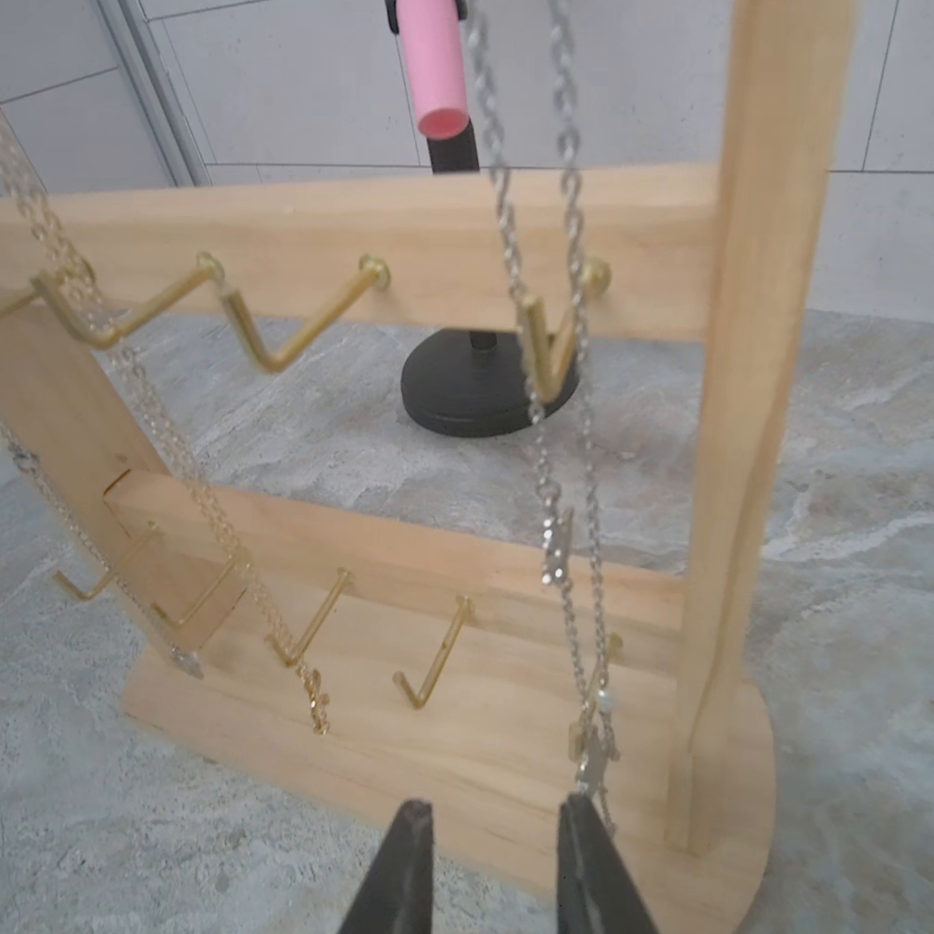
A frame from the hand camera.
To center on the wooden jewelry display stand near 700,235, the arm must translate right.
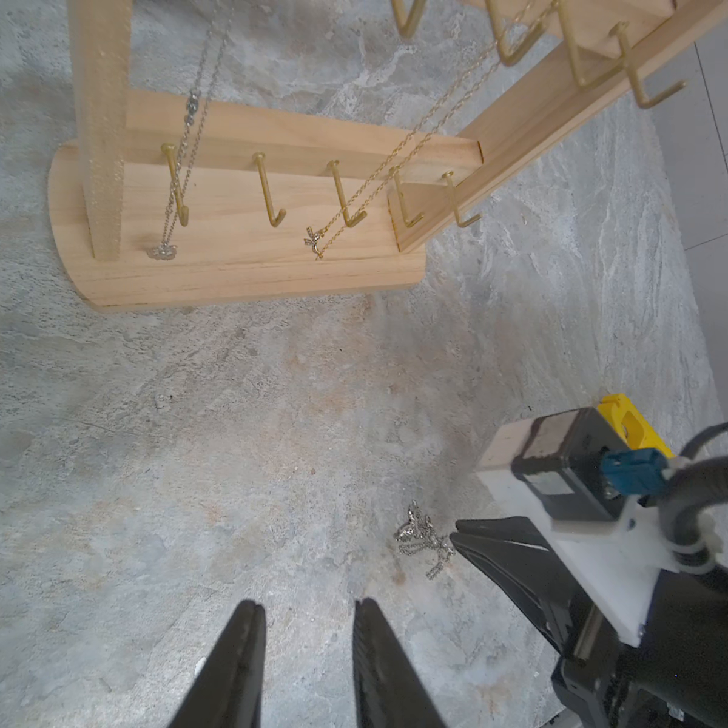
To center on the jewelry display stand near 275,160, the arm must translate left.
